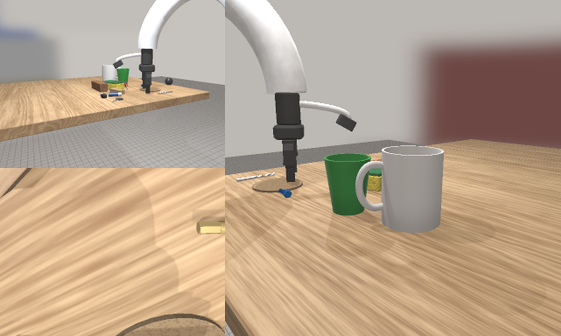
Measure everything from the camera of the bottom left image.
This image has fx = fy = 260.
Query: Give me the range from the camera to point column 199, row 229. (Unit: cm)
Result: 10.6 centimeters
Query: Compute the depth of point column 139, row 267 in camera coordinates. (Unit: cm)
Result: 12.3 centimeters
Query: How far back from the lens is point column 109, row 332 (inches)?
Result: 5.5 inches
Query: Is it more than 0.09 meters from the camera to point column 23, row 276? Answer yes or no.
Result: Yes
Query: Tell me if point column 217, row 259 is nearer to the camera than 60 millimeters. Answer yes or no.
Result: No
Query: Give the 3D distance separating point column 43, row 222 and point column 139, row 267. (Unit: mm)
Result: 50 millimeters
